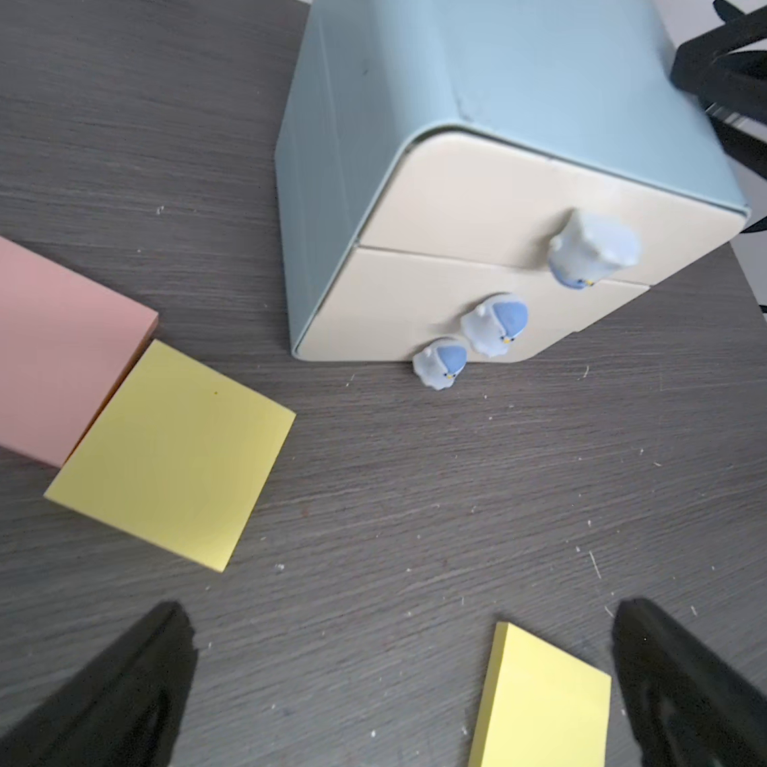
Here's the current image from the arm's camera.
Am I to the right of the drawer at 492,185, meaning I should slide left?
no
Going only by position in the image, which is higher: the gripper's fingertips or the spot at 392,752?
the gripper's fingertips
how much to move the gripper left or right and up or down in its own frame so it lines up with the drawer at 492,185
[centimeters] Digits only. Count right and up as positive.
[3.4, 7.2]
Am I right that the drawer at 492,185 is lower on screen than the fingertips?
no
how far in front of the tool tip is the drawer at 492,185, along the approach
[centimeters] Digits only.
10.1
